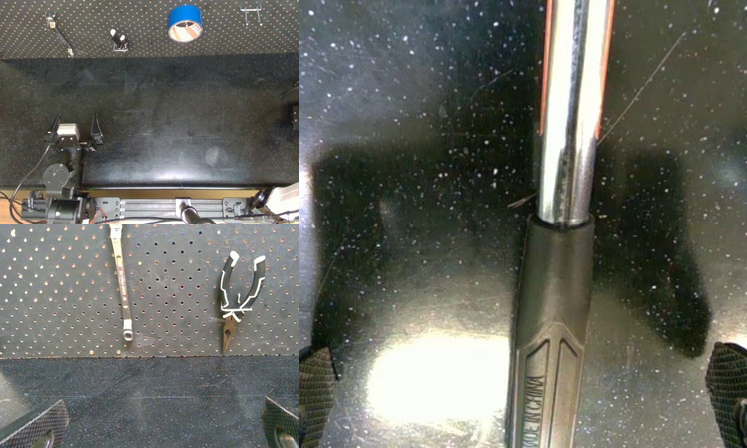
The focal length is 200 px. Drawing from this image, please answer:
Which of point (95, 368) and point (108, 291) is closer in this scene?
point (108, 291)

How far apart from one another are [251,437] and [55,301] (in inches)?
13.77

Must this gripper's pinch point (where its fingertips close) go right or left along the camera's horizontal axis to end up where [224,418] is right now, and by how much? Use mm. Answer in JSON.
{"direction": "right", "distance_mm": 93}

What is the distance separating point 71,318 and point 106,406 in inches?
6.53

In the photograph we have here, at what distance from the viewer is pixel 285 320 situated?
0.330 meters

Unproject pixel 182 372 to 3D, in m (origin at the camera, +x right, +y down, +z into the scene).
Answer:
(0.056, 0.062, 0.341)

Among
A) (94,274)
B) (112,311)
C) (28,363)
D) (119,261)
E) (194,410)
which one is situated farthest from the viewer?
(28,363)

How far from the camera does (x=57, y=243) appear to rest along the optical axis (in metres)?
0.305

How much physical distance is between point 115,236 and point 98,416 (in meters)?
0.244

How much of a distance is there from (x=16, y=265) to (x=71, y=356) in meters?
0.175

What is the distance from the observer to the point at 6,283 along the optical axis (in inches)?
13.35

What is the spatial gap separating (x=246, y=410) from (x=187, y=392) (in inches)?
3.26

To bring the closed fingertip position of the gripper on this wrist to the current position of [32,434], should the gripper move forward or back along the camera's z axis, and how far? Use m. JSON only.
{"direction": "back", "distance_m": 0.017}

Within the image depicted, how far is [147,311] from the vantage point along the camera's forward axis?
0.342 metres

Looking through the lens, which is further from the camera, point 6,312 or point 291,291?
point 6,312

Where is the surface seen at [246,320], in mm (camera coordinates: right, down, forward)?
(165, -26, 336)

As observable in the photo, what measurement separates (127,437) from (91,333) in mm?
194

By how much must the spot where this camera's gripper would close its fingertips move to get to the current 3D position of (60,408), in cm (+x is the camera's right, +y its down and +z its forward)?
(-4.7, -0.2, 0.1)

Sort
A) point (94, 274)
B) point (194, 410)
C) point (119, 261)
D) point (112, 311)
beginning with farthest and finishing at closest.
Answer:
point (112, 311) → point (94, 274) → point (119, 261) → point (194, 410)

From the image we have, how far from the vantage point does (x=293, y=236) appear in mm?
275

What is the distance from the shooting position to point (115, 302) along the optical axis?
33.9 cm

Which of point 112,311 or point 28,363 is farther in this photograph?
point 28,363

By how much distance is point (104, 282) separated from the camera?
1.068 ft

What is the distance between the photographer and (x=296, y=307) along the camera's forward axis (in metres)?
0.318

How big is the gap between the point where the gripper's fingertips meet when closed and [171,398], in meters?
0.206

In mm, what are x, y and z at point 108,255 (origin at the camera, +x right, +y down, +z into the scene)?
(-61, -121, 306)

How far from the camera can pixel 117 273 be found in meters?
0.303
